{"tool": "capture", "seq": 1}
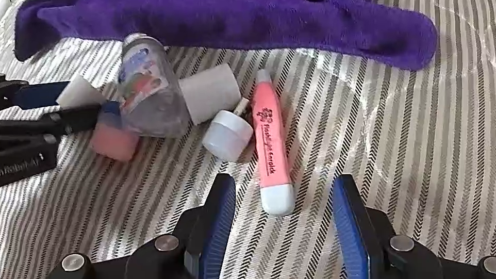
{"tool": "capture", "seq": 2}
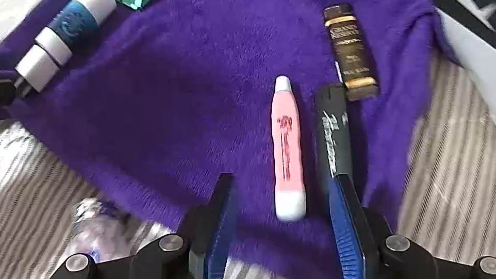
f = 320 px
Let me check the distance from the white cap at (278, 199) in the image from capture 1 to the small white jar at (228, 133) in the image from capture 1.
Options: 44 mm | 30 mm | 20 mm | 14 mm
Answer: 44 mm
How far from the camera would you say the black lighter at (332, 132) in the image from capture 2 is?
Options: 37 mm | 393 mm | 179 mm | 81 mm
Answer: 179 mm
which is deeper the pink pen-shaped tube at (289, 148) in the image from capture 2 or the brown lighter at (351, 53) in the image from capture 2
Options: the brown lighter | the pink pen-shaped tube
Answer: the brown lighter
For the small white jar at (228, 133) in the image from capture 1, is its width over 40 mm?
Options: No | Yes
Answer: No
